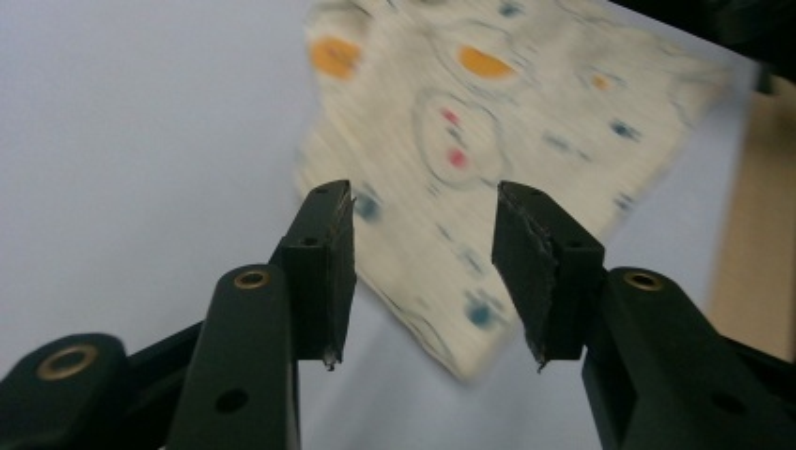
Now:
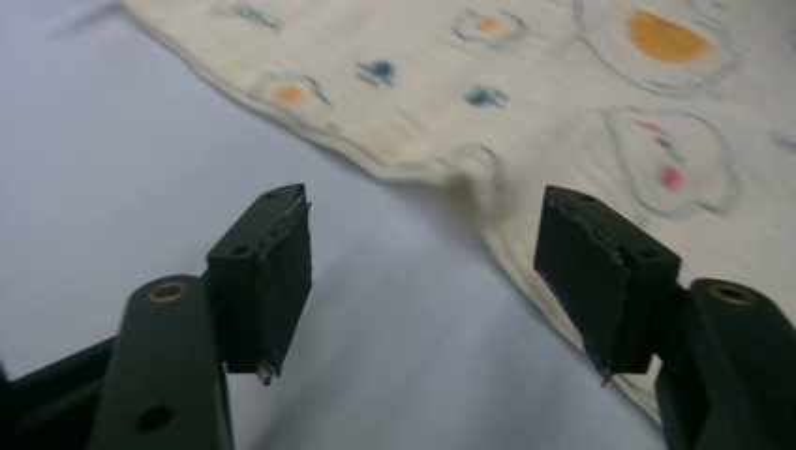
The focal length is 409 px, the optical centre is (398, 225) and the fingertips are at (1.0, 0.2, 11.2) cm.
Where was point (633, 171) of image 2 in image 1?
[427, 151]
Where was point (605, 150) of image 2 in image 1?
[408, 133]
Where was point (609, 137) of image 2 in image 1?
[412, 123]
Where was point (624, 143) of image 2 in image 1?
[423, 129]
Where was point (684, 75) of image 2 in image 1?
[494, 86]
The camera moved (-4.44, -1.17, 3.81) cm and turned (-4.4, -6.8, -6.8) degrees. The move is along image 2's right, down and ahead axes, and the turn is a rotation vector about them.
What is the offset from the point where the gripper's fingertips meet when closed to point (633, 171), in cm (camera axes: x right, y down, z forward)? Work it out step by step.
Same point in image 1: (427, 151)
Lens distortion: small
Corrected for the turn = (427, 151) rotated by (4.4, 6.8, 6.8) degrees = (488, 124)
Disparity in x = 488 - 633 = -145 px
Pixels from centre = 488 - 398 = 90 px
Depth = (focal length * move right - pixels from centre * move ahead) / disparity = (409 * (-4.44) - 90 * 3.81) / (-145) = (-1815.96 - 342.9) / (-145) = -2158.86 / (-145) = 14.9 cm
Right of the camera = (x - centre x) * depth / focal length = (633 - 398) * 14.9 / 409 = 8.6 cm
Down from the camera = (y - centre y) * depth / focal length = (171 - 225) * 14.9 / 409 = -2.0 cm
From the fingertips = (right, down, depth) - fingertips = (8.6, -2.0, 14.9) - (1.0, 0.2, 11.2) = (7.6, -2.2, 3.7) cm
Between the fingers? no
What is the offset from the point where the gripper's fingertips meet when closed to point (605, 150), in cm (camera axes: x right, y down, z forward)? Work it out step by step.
Same point in image 1: (408, 133)
Lens distortion: small
Corrected for the turn = (408, 133) rotated by (4.4, 6.8, 6.8) degrees = (471, 103)
Disparity in x = 471 - 605 = -134 px
Pixels from centre = 471 - 398 = 73 px
Depth = (focal length * move right - pixels from centre * move ahead) / disparity = (409 * (-4.44) - 73 * 3.81) / (-134) = (-1815.96 - 278.13) / (-134) = -2094.09 / (-134) = 15.6 cm
Right of the camera = (x - centre x) * depth / focal length = (605 - 398) * 15.6 / 409 = 7.9 cm
Down from the camera = (y - centre y) * depth / focal length = (150 - 225) * 15.6 / 409 = -2.9 cm
From the fingertips = (right, down, depth) - fingertips = (7.9, -2.9, 15.6) - (1.0, 0.2, 11.2) = (6.9, -3.1, 4.4) cm
Between the fingers? no
